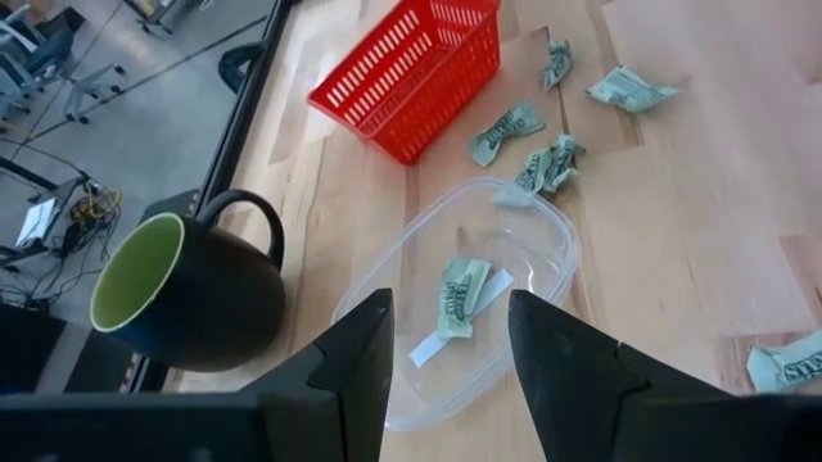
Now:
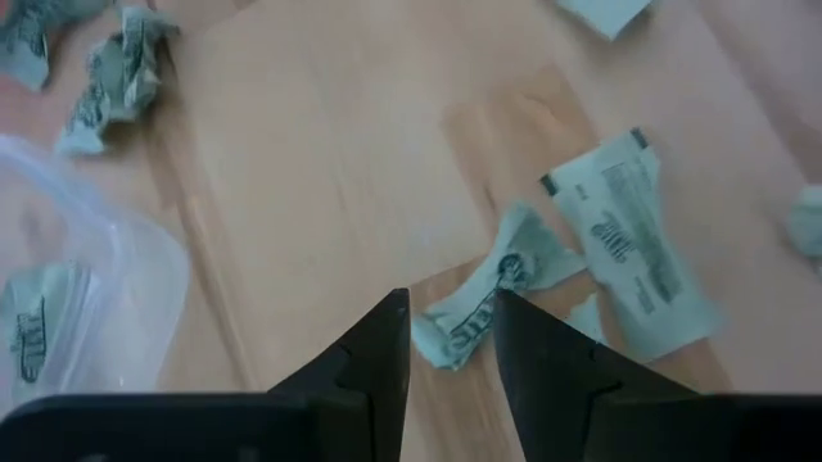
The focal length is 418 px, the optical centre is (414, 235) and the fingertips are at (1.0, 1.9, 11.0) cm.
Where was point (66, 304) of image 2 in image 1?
[480, 284]
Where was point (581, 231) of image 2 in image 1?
out of view
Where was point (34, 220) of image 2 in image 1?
[465, 233]
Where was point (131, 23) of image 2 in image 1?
[569, 143]
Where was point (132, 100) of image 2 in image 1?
[559, 182]
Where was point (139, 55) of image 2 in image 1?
[566, 160]
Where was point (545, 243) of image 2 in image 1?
out of view
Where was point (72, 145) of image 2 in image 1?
[508, 199]
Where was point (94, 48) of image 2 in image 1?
[538, 151]
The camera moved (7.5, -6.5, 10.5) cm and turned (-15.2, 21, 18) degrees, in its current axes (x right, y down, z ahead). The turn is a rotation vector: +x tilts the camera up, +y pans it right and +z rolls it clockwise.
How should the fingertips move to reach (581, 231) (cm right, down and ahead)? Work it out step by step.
Same point in image 1: out of view, so can't triangulate
Depth ≈ 12.5 cm
Right of the camera = (x - centre x) × depth / focal length = (581 - 414) × 12.5 / 418 = 5.0 cm
Down from the camera = (y - centre y) × depth / focal length = (231 - 235) × 12.5 / 418 = -0.1 cm
Offset = (right, down, depth) - fingertips = (5.0, -0.1, 12.5) - (1.0, 1.9, 11.0) = (4.0, -2.0, 1.5) cm
Between the fingers? no
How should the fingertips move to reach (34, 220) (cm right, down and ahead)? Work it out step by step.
Same point in image 1: (465, 233)
Lens distortion: small
Corrected for the turn = (465, 233) rotated by (15.2, -21, -18) degrees = (288, 127)
Parallax in x = 288 - 34 = 254 px
Pixels from centre = 288 - 414 = -126 px
Depth = (focal length × move right - pixels from centre × move ahead) / parallax = (418 × 7.5 - (-126) × 10.5) / 254 = (3135 - (-1323)) / 254 = 4458 / 254 = 17.6 cm
Right of the camera ≈ -16.3 cm
Down from the camera ≈ -0.6 cm
Offset = (right, down, depth) - fingertips = (-16.3, -0.6, 17.6) - (1.0, 1.9, 11.0) = (-17.3, -2.5, 6.6) cm
Between the fingers? no
